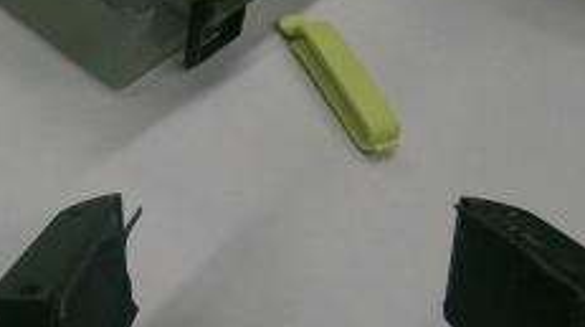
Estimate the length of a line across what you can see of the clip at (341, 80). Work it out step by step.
Actual size ≈ 1.6 cm
Opposite edges: (323, 93), (363, 66)
Size in the image = √((363 - 323)² + (93 - 66)²) = 48 px
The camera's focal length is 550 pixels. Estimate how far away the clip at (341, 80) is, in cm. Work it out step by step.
Depth = focal length × actual size / size in the image = 550 × 1.6 / 48 = 18.3 cm
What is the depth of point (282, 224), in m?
0.163
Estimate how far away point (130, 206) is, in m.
0.153
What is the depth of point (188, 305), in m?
0.142
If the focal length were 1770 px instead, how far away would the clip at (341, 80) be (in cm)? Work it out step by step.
Depth = focal length × actual size / size in the image = 1770 × 1.6 / 48 = 59.0 cm
